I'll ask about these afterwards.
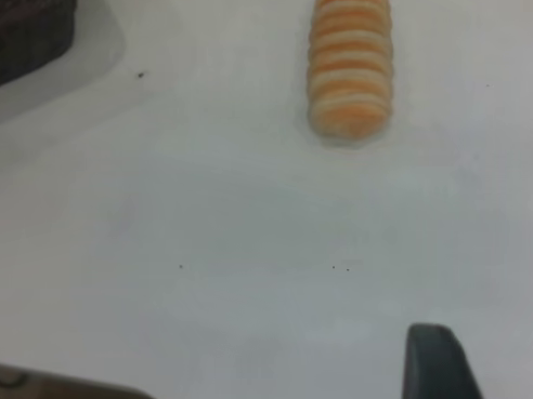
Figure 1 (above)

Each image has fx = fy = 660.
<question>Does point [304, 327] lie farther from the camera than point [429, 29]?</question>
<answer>nope</answer>
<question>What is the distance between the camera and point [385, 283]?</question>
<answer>44.7 centimeters</answer>
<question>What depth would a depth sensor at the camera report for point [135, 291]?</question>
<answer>45.3 centimeters</answer>
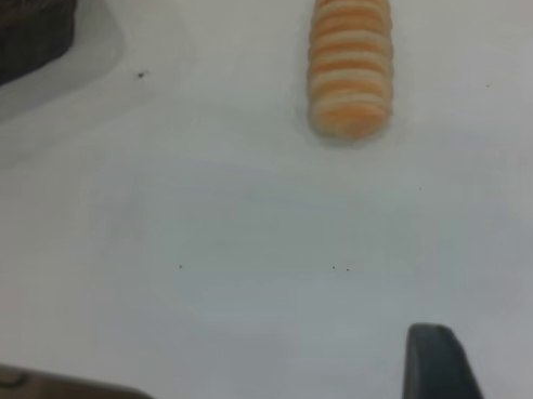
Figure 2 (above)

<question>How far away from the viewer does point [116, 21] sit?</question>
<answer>56.1 centimeters</answer>
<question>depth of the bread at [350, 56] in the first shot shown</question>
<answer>47.9 centimeters</answer>
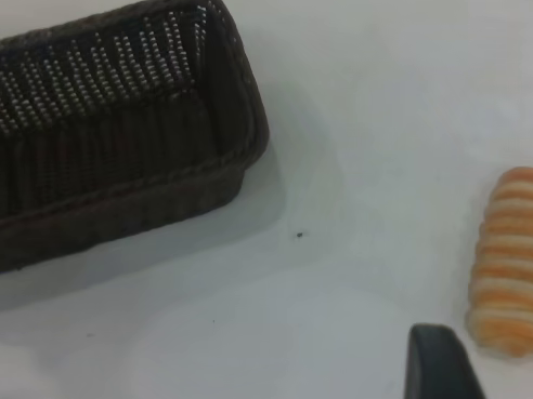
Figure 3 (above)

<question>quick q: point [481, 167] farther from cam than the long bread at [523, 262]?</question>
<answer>yep</answer>
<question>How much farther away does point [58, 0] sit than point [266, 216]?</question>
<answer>18.9 centimeters</answer>
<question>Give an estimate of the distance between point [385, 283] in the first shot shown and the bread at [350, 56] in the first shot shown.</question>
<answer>16.5 centimeters</answer>
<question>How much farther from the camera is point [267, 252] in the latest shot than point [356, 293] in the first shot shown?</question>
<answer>7.9 centimeters</answer>
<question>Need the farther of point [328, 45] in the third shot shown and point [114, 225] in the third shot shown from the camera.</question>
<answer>point [328, 45] in the third shot shown</answer>
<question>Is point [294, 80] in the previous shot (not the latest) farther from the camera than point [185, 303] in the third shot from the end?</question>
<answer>yep</answer>
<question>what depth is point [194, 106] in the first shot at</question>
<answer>51.9 centimeters</answer>
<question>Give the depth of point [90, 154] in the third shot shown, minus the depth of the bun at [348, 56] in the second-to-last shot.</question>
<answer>10.8 centimeters</answer>
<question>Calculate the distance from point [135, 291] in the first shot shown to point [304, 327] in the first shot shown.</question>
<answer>11.9 centimeters</answer>
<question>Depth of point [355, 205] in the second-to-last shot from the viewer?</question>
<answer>47.5 centimeters</answer>
